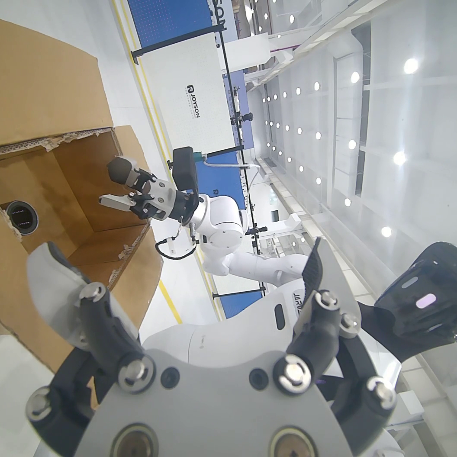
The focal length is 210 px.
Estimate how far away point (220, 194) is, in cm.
343.8
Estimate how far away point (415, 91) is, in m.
3.39
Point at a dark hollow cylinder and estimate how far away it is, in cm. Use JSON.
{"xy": [23, 216], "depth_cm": 28.6}
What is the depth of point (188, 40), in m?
2.32
